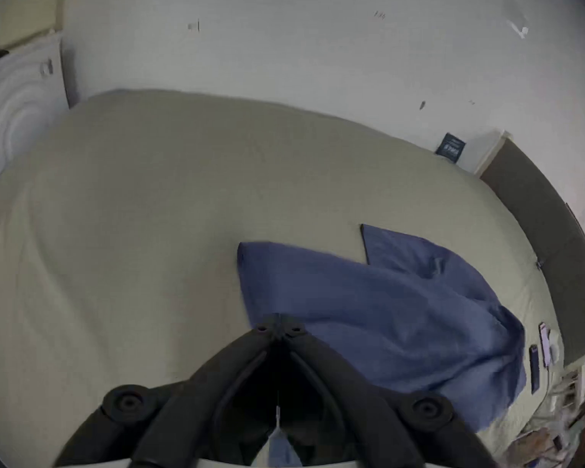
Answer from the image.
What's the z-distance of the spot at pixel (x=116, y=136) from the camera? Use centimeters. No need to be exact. Approximately 38 centimeters.
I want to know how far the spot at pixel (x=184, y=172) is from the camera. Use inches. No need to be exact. Approximately 14 inches.
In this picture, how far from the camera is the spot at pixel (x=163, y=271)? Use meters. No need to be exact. Approximately 0.24 meters.
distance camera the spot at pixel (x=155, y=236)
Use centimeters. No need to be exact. Approximately 27 centimeters.
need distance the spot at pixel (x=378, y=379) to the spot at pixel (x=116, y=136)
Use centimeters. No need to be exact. Approximately 70 centimeters.
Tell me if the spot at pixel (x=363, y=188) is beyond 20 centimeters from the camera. Yes.
